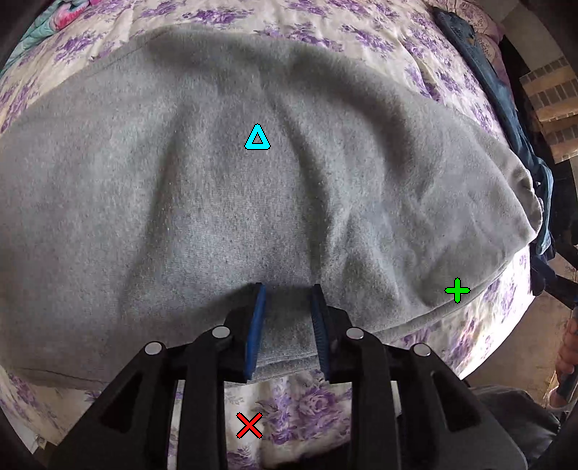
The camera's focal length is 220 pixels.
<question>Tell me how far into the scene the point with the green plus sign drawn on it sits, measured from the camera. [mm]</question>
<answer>134 mm.</answer>
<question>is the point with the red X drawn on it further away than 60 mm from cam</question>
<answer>Yes.</answer>
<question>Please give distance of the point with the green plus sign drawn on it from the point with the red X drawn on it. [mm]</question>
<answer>182 mm.</answer>
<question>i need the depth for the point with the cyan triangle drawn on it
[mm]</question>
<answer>107 mm.</answer>
